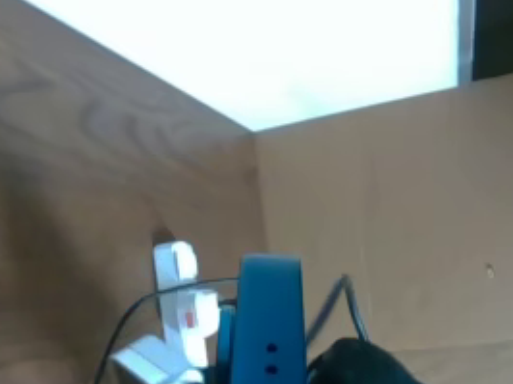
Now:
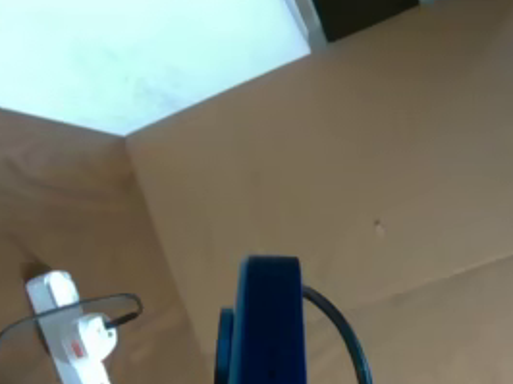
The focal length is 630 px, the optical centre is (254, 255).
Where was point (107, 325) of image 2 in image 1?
[219, 303]
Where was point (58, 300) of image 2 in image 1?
[180, 269]
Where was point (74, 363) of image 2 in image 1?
[182, 331]
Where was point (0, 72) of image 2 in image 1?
[176, 44]
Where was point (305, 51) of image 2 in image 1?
[452, 83]
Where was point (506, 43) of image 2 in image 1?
out of view
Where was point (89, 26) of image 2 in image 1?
[272, 16]
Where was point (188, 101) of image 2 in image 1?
[325, 110]
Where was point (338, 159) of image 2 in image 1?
[463, 195]
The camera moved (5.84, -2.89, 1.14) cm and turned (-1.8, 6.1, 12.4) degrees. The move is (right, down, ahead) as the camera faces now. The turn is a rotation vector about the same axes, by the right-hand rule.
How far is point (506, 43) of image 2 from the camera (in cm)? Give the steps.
Same point in image 1: out of view, so can't triangulate
Estimated depth ~ 91.0 cm
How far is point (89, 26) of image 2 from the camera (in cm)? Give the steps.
Same point in image 1: (272, 16)
Lens distortion: small
Corrected for the turn = (272, 16) rotated by (1.8, -6.1, -12.4) degrees = (150, 0)
Disparity in x = 150 - 89 = 61 px
Pixels from centre = 150 - 254 = -104 px
Depth = (focal length * move right - pixels from centre * move ahead) / disparity = (630 * 5.84 - (-104) * 1.14) / 61 = (3679.2 - (-118.56)) / 61 = 3797.76 / 61 = 62.3 cm
